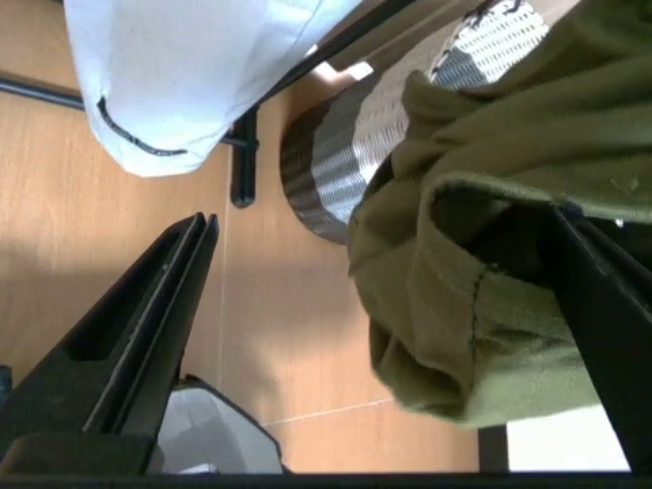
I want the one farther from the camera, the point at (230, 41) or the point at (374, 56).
the point at (374, 56)
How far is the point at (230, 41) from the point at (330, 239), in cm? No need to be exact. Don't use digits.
sixty-five centimetres
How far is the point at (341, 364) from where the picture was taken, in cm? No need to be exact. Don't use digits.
ninety-five centimetres
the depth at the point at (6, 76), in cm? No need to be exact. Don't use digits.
sixty-three centimetres
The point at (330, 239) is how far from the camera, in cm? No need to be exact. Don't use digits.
ninety-one centimetres
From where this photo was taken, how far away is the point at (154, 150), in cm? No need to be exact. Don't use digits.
forty-three centimetres
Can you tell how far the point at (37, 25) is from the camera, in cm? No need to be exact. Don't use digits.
sixty-six centimetres
